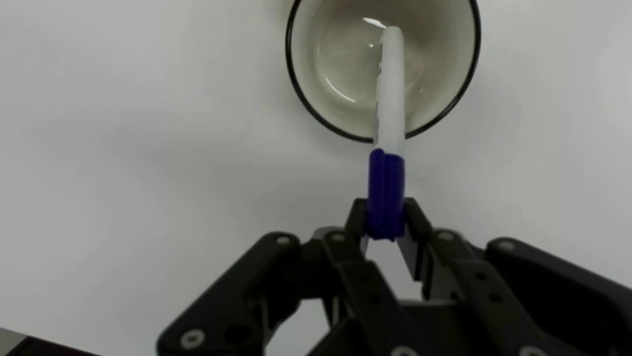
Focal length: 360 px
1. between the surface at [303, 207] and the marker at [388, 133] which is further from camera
The surface at [303, 207].
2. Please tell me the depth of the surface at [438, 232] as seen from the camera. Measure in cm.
About 13.0 cm.
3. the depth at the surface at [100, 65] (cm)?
About 27.8 cm.
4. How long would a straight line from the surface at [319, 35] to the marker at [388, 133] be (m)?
About 0.121 m.
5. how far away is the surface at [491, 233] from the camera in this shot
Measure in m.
About 0.300 m.
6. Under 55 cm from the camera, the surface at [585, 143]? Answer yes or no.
Yes.
